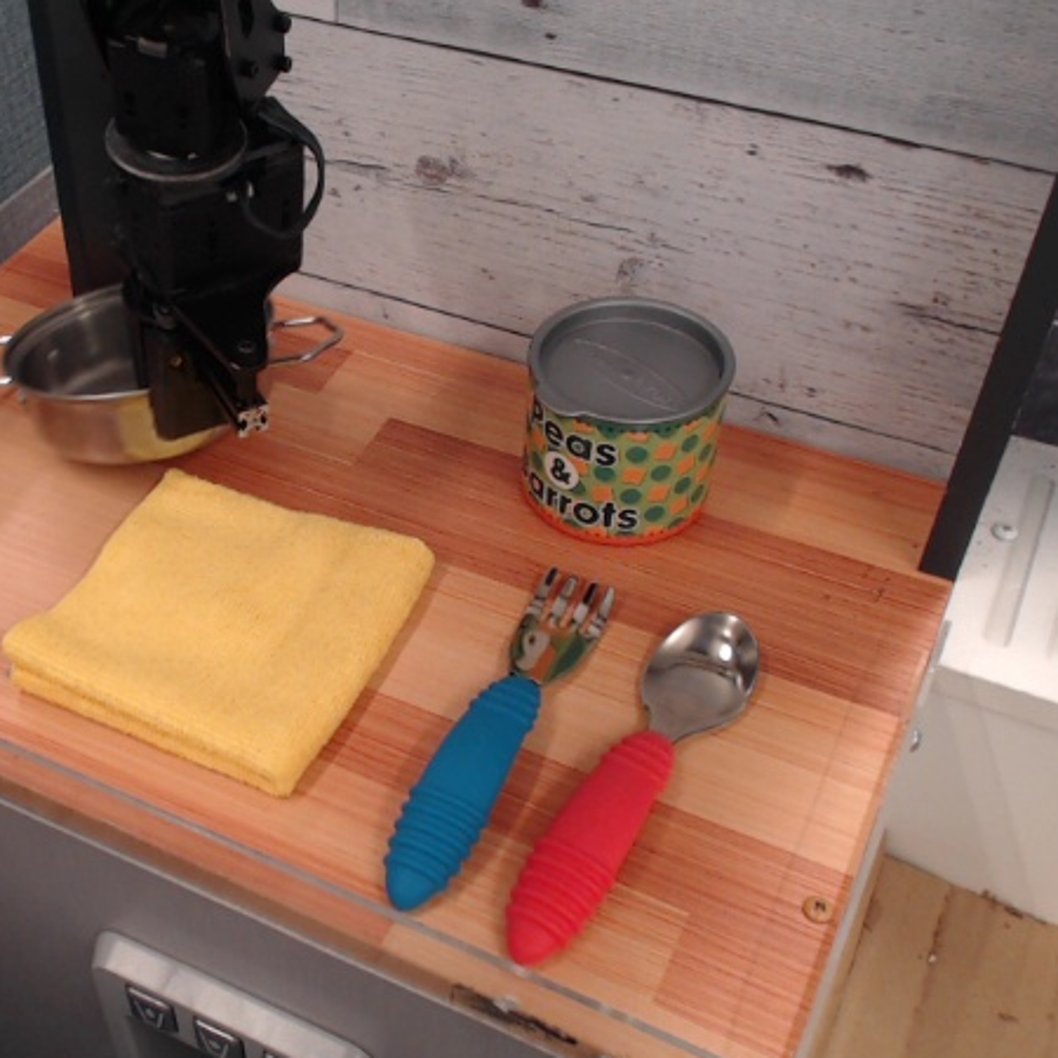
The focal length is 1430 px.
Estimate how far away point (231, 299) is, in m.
0.434
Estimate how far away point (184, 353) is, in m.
0.444
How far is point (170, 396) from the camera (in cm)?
45.9
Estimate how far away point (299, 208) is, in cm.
43.2
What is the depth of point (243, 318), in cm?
42.9
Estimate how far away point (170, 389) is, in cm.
45.5
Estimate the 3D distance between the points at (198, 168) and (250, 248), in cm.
3.9
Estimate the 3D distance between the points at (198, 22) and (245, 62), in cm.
1.9
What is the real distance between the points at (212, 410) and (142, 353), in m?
0.030
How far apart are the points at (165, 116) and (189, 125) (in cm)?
0.7
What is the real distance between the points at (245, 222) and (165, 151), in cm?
3.4
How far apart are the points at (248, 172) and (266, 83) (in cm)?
2.6
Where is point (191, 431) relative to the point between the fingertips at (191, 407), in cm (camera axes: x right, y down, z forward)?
0.1, 0.9, -0.8
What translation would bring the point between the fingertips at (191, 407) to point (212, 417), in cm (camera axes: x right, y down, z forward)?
0.8, 0.4, -0.8
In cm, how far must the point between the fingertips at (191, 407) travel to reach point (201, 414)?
1.3
